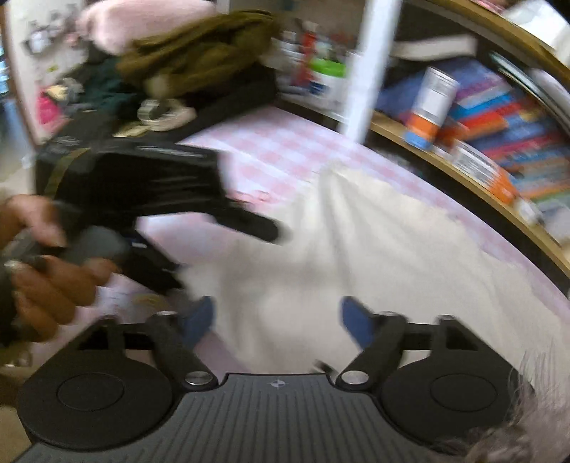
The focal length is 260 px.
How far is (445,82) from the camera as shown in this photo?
30.0cm

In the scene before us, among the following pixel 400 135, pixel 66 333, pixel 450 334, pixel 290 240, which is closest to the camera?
pixel 450 334

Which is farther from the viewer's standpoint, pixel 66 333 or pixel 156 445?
pixel 66 333

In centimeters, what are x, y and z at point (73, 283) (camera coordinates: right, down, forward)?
(-11.0, 2.5, 11.3)

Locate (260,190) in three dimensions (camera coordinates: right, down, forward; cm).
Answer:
(-2.0, -5.9, 33.2)

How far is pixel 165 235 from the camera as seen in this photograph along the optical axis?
10.65 inches

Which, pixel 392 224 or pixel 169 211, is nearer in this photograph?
pixel 169 211

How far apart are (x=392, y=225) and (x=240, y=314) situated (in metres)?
0.217

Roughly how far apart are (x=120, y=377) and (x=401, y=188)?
0.417 meters

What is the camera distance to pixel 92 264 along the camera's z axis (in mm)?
130

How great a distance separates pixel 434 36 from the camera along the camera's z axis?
0.287 metres

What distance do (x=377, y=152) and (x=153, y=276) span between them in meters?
0.448

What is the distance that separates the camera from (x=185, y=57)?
0.330 m

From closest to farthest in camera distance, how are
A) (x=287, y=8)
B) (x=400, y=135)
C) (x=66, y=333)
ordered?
(x=66, y=333) → (x=400, y=135) → (x=287, y=8)

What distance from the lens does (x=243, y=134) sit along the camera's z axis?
1.373 ft

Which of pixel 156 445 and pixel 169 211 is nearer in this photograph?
pixel 156 445

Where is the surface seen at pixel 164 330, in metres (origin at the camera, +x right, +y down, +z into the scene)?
(-0.036, 0.030, 0.078)

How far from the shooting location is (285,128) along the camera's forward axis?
1.479 ft

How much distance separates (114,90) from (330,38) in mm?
518

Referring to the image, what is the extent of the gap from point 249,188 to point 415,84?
379 mm

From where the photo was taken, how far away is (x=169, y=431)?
37 mm

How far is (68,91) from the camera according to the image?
0.431 metres

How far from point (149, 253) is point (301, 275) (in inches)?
5.65
